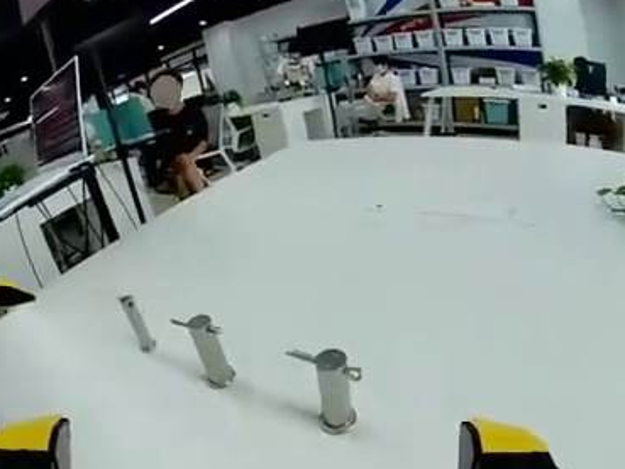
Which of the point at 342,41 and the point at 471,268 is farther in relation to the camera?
the point at 342,41

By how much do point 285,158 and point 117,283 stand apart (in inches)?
27.25

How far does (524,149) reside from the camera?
2.710 ft

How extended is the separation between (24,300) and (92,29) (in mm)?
4708

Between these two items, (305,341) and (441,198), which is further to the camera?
(441,198)

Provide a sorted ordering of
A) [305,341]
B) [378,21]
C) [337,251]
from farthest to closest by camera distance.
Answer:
[378,21] > [337,251] > [305,341]

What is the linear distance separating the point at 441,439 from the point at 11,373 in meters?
0.473

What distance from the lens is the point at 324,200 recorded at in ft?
2.172

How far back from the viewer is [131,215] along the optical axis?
84.05 inches

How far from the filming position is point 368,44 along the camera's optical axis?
487.1 centimetres

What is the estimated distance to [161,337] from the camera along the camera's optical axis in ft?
1.143

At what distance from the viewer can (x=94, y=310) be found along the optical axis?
0.418m

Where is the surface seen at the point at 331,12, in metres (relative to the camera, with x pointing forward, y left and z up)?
(4.897, -0.446, 3.505)

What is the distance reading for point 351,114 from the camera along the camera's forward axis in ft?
13.950

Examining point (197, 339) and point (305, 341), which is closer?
point (197, 339)

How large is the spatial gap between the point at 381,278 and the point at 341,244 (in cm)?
10.4

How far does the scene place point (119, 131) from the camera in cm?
173.1

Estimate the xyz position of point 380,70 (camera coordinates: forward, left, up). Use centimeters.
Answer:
(439.3, -97.3, 218.6)

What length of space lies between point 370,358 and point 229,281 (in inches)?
8.69

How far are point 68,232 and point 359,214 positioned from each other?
2317 millimetres

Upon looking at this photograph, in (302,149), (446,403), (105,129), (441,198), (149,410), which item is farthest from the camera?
(105,129)

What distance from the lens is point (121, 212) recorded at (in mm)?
2081

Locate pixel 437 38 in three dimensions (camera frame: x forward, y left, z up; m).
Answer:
(4.314, -1.877, 2.767)
